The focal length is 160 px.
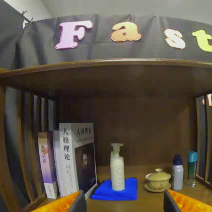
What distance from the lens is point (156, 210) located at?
318 millimetres

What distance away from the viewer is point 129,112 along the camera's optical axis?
58.2 centimetres

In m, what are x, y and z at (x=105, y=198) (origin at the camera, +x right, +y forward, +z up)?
(-0.008, 0.402, -0.299)

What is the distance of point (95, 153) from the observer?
569 millimetres

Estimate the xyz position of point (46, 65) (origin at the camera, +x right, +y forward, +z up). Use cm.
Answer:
(-11.0, 28.2, 8.7)

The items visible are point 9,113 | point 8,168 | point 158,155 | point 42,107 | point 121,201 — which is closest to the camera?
point 8,168

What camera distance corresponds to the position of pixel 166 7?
178.4 cm

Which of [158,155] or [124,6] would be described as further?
[124,6]

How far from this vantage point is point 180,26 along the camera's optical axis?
3.899 ft

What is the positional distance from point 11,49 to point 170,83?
1187 mm

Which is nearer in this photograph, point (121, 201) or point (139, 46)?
point (121, 201)

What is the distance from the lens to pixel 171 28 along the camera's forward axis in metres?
1.18

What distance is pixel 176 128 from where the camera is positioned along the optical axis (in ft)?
1.82

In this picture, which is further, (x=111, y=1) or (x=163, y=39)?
(x=111, y=1)

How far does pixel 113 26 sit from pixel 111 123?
1003 mm

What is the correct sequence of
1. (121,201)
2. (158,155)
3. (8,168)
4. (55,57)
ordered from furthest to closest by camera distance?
(55,57)
(158,155)
(121,201)
(8,168)

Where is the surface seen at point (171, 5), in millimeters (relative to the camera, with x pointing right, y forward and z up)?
(845, 1786, 1687)

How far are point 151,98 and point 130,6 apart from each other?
79.23 inches

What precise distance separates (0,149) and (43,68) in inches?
7.54

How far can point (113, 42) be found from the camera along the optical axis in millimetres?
1144

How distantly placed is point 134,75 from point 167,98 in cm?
30.3

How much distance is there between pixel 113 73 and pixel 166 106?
33.8cm

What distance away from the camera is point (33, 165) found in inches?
15.21
